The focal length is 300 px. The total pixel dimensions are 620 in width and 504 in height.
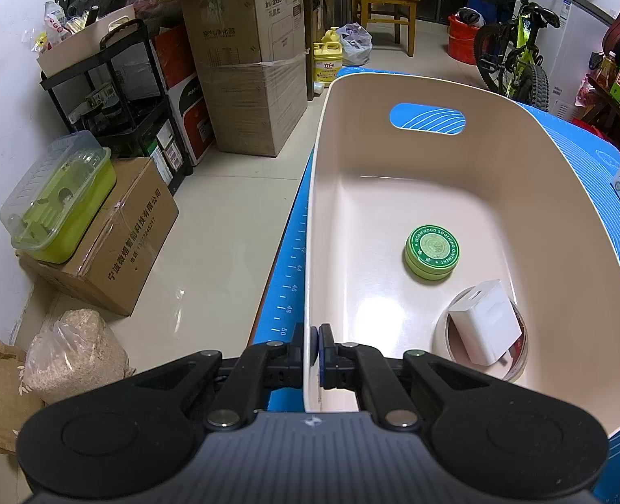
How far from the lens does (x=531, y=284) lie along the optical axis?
0.223 metres

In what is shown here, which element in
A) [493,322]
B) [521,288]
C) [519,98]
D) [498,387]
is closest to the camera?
[498,387]

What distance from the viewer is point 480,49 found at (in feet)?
4.039

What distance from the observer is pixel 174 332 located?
71.8 centimetres

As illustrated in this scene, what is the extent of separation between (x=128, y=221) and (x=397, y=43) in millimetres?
2127

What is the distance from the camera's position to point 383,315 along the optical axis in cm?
23.8

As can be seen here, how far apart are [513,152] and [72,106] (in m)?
1.160

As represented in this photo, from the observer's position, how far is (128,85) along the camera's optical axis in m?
0.753

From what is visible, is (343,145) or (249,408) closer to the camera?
(249,408)

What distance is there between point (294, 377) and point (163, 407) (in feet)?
0.183

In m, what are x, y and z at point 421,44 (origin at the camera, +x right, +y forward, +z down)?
(0.847, 1.821, -1.596)

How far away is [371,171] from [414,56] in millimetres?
1911

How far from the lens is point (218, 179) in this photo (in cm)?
101.9

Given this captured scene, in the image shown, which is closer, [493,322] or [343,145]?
[493,322]

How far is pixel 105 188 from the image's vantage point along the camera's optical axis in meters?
0.656

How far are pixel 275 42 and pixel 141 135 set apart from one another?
19.34 inches

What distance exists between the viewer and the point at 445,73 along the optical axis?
149.9cm

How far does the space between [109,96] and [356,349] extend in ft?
3.451

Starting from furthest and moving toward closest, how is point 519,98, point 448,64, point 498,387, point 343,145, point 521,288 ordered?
point 448,64 > point 519,98 > point 343,145 > point 521,288 > point 498,387

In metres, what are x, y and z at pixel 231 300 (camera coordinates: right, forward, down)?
(-0.204, 0.768, 0.127)

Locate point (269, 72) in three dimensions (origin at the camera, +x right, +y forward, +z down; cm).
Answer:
(-12.4, 80.1, -54.4)

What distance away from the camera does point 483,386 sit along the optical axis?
2.47 inches
